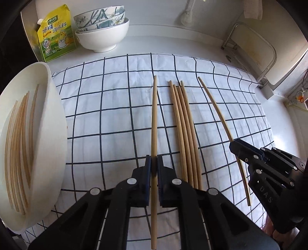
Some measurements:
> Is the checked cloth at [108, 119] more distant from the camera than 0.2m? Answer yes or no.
no
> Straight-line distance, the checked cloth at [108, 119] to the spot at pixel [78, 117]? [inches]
Around 2.0in, point to point.
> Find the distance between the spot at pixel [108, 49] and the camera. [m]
Roughly 0.229m from the viewpoint.
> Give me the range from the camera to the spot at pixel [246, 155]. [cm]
The camera is 10.9cm from the spot at pixel [246, 155].
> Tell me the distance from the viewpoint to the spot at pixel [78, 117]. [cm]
The depth is 15.8cm.
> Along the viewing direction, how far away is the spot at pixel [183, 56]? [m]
I'd estimate 0.207m.
